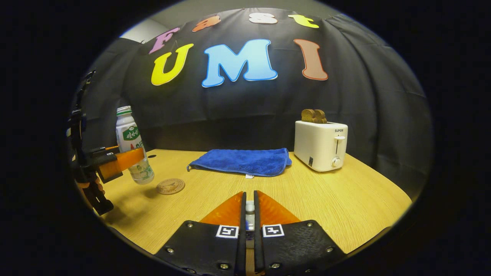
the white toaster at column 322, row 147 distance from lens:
31.5 centimeters.
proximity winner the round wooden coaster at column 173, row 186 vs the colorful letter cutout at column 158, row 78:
The round wooden coaster.
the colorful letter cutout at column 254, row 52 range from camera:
47.5 centimeters.
